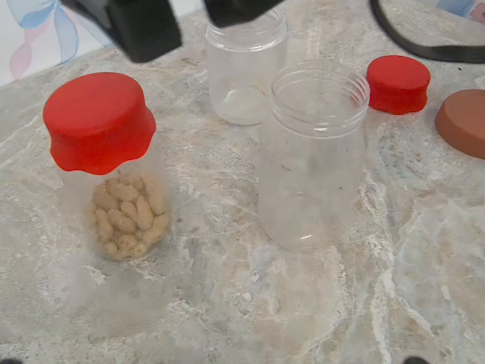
### Give me the width of the red lid located at (100, 121), please.
0.062 m

### What's the straight distance from the red lid located at (100, 121) over to the brown lid located at (484, 123)?
0.355 m

### Which of the red lid located at (100, 121) and the brown lid located at (484, 123) is the camera farther from?
the brown lid

